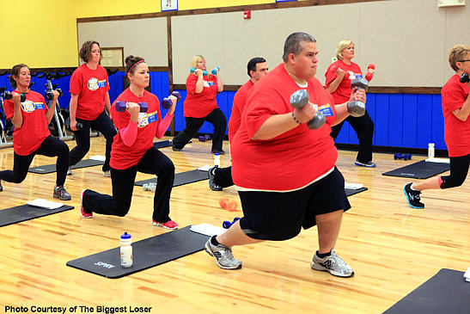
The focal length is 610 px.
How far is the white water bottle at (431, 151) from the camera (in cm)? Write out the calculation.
Edge pixels: (431, 142), (431, 158)
True span ≈ 19.0 cm
Span in pixels = 158 − 142 = 16 px
Distance from the camera = focal length × true span ÷ span in pixels = 610 × 19.0 ÷ 16 = 724.4 cm
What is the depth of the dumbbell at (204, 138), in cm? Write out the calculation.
Edge pixels: (197, 139), (211, 137)
True span ≈ 21.8 cm
Span in pixels = √((211 − 197)² + (139 − 137)²) = 14 px
Distance from the camera = focal length × true span ÷ span in pixels = 610 × 21.8 ÷ 14 = 949.9 cm
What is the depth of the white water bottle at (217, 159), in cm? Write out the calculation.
Edge pixels: (216, 152), (216, 167)
True span ≈ 14.3 cm
Span in pixels = 167 − 152 = 15 px
Distance from the camera = focal length × true span ÷ span in pixels = 610 × 14.3 ÷ 15 = 581.5 cm
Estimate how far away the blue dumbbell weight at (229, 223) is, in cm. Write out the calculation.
Edge pixels: (222, 224), (240, 218)
True span ≈ 13.8 cm
Span in pixels = √((240 − 222)² + (224 − 218)²) = 19 px
Distance from the camera = focal length × true span ÷ span in pixels = 610 × 13.8 ÷ 19 = 443.1 cm
